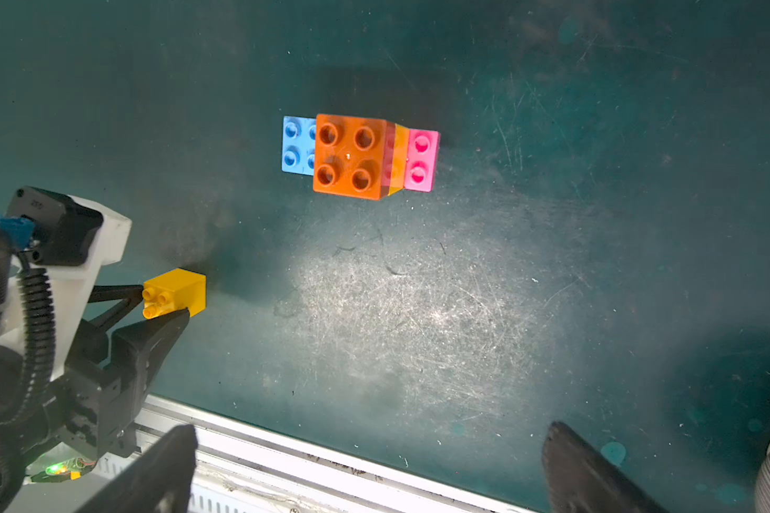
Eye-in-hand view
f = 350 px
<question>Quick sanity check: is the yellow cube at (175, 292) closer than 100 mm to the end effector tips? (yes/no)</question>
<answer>No.</answer>
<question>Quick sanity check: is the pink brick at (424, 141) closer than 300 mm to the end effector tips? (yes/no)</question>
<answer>Yes.</answer>
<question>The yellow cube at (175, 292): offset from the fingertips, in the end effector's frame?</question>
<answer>155 mm left, then 75 mm down, then 184 mm forward.</answer>
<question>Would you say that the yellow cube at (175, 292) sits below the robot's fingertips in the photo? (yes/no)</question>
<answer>No.</answer>
